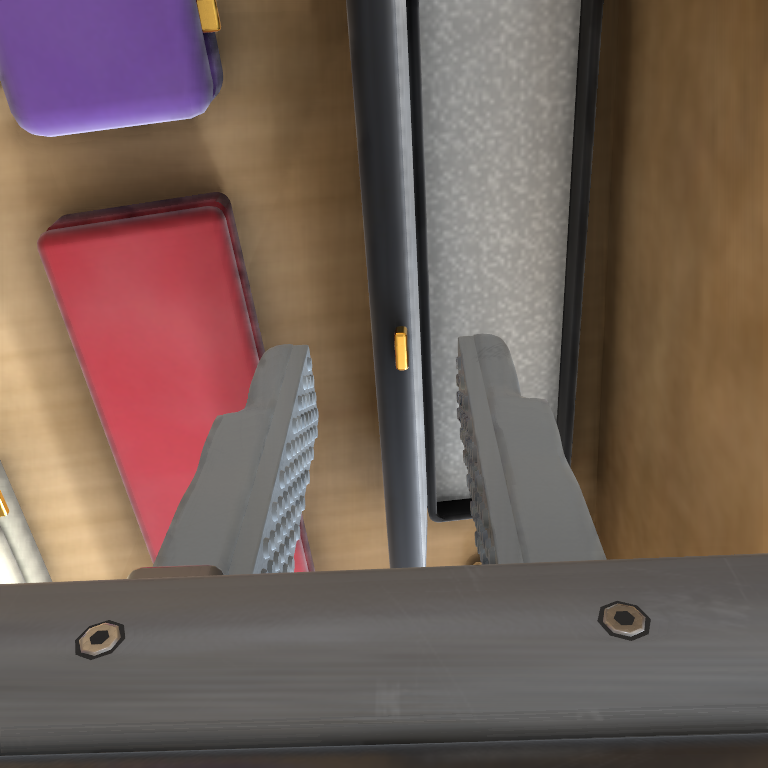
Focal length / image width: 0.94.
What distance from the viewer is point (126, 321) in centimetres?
20.9

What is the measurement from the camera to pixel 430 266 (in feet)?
0.754

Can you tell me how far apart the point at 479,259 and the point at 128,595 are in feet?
0.575

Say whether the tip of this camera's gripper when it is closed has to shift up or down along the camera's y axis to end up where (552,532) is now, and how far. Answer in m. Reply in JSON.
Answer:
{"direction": "down", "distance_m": 0.021}

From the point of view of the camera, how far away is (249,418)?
0.429 feet

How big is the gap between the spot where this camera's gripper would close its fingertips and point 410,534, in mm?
59

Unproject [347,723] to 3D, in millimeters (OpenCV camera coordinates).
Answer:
(-3, 28, 61)

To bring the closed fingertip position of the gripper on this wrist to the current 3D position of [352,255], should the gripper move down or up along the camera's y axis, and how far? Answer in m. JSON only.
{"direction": "up", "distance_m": 0.040}

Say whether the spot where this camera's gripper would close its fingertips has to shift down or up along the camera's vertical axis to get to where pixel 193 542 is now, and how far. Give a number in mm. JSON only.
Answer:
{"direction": "down", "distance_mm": 23}

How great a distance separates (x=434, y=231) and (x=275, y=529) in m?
0.135

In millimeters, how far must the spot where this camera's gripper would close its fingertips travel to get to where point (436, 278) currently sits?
77

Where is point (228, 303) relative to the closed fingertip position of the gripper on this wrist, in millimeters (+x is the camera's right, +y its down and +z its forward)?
(-45, -22, 45)

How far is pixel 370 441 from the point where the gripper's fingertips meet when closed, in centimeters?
10.3

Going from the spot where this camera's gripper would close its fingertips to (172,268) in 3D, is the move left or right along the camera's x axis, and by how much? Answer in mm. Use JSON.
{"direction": "left", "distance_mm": 59}

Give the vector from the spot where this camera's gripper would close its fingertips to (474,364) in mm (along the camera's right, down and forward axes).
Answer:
(18, -3, -18)

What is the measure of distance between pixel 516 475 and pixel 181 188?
0.151m

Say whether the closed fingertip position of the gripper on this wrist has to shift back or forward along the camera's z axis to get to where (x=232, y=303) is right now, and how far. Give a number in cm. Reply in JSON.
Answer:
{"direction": "forward", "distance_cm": 4.6}

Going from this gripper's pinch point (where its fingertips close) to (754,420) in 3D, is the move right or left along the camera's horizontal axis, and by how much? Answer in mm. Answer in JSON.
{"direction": "right", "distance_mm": 83}

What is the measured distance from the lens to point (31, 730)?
0.062 metres

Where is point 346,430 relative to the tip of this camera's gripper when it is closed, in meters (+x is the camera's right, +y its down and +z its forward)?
(-0.014, 0.018, 0.097)
